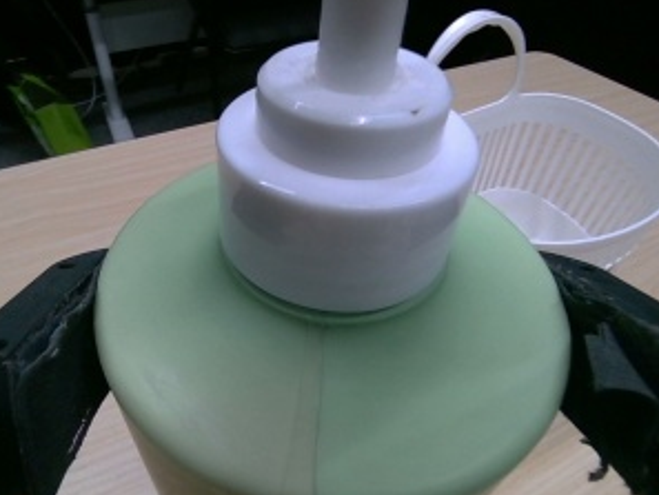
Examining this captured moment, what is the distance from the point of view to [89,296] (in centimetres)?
7.5

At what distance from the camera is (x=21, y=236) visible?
0.338 metres

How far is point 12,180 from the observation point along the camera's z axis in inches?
15.17

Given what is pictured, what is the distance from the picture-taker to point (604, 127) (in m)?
0.308

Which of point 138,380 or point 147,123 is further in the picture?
point 147,123

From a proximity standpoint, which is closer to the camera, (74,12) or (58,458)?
(58,458)

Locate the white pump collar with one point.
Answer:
(347, 194)

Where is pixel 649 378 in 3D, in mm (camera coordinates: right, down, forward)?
(44, 18, 71)

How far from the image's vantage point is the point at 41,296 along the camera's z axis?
0.071 meters

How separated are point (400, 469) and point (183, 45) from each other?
177.4 cm

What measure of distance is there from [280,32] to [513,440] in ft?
4.275

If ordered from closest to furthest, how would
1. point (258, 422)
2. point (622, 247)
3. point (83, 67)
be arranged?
point (258, 422) < point (622, 247) < point (83, 67)

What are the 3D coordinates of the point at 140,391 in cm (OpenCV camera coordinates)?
(-2.6, 2.0, 6.3)

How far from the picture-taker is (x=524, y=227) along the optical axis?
354mm

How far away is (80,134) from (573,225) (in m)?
1.229

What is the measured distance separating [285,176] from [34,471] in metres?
0.052

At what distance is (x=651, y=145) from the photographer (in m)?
0.284

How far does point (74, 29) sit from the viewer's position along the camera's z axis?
166.9cm
